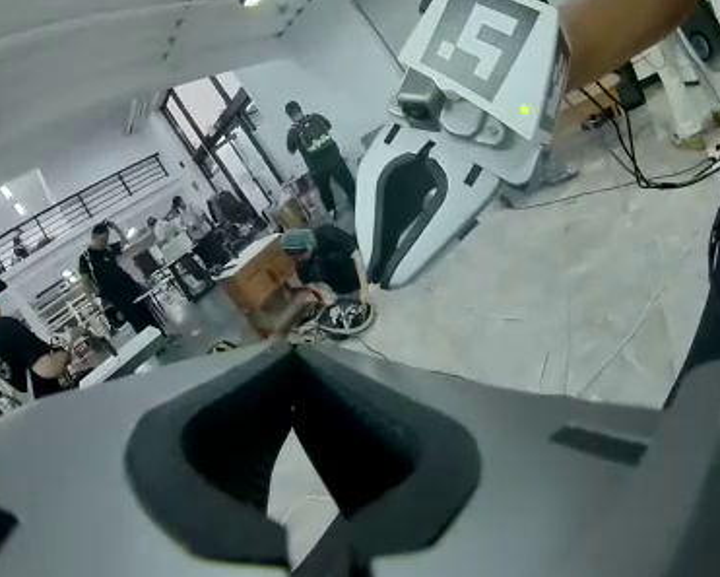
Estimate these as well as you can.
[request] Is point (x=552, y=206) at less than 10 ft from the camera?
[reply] Yes.
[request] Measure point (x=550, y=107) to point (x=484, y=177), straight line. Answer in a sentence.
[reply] The Euclidean distance from point (x=550, y=107) to point (x=484, y=177) measures 0.2 ft.
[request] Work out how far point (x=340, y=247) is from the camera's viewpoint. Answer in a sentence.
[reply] Relative to the camera, point (x=340, y=247) sits at a depth of 7.3 ft.
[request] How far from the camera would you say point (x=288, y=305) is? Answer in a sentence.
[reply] The distance from the camera to point (x=288, y=305) is 8.5 ft.
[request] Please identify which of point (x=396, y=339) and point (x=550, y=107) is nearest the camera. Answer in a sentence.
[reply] The nearer to the camera, of point (x=396, y=339) and point (x=550, y=107), is point (x=550, y=107).
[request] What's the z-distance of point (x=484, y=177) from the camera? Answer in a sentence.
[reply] Looking through the camera, point (x=484, y=177) is about 0.6 ft away.
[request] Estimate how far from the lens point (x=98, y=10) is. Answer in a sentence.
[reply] Relative to the camera, point (x=98, y=10) sits at a depth of 2.6 ft.
